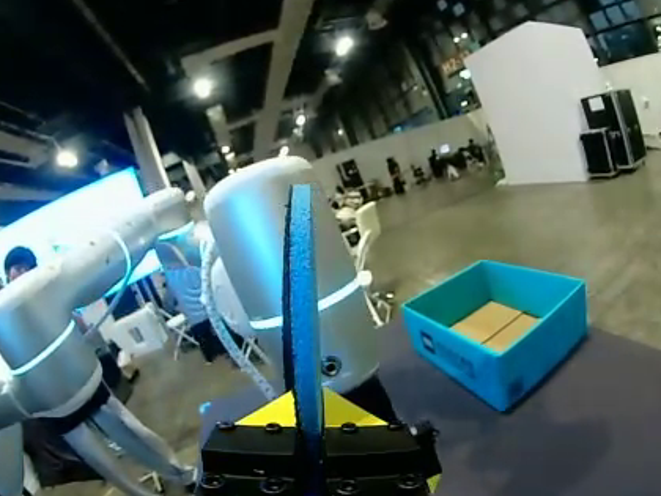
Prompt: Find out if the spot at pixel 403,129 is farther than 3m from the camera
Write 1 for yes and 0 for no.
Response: 1

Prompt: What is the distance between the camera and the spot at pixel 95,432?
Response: 1.14m

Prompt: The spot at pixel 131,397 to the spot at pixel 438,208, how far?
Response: 5.79m

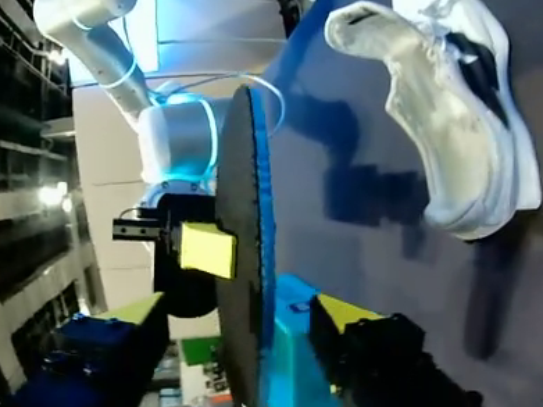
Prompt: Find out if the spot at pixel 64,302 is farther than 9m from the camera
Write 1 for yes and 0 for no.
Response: 0

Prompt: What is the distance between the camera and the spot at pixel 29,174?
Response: 4.14m

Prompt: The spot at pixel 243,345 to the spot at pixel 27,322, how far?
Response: 5.98m

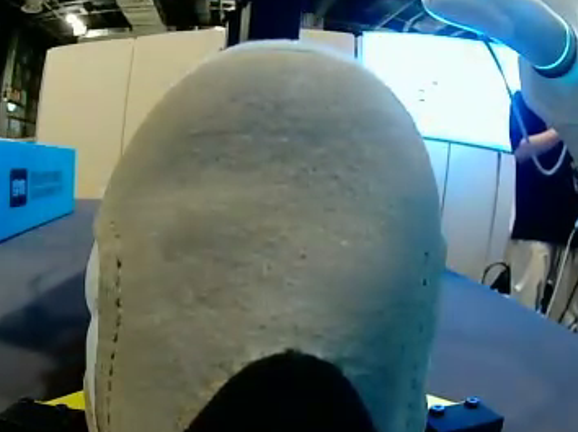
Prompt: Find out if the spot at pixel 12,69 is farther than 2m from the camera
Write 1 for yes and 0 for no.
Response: 1

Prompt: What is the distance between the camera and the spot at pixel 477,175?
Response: 2.30m

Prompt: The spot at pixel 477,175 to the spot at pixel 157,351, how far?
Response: 2.69m

